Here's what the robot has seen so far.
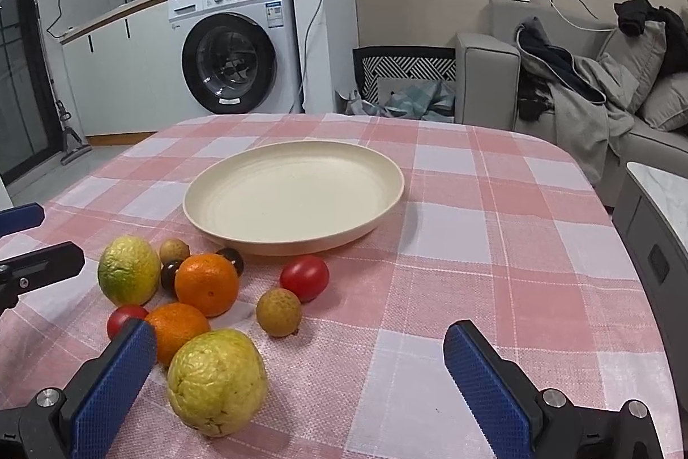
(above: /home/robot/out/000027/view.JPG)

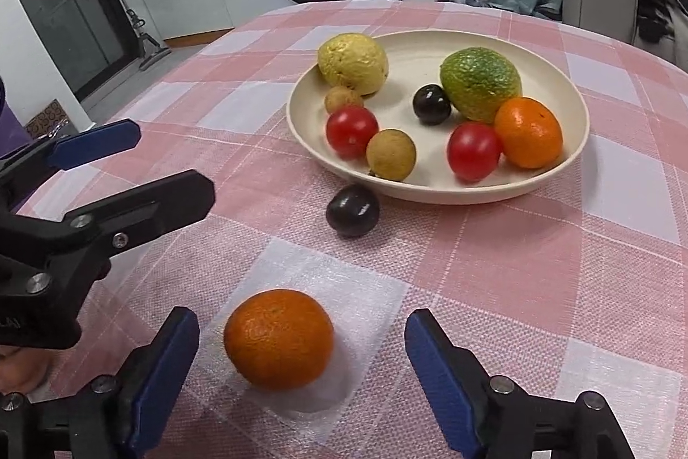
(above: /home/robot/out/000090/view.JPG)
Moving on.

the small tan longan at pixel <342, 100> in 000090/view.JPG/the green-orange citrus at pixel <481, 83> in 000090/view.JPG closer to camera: The green-orange citrus.
